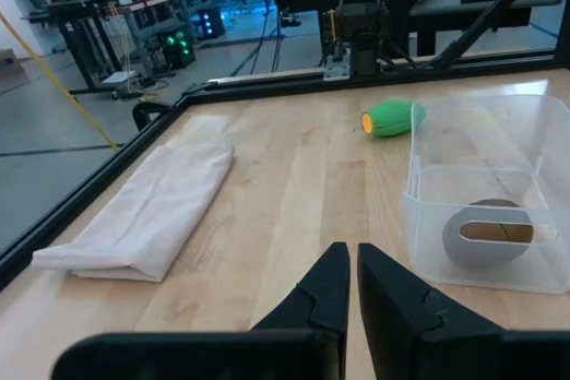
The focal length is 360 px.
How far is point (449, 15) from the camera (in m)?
0.90
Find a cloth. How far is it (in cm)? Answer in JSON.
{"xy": [127, 246], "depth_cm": 33.7}
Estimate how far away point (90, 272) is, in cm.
32.4
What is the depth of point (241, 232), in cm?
36.1
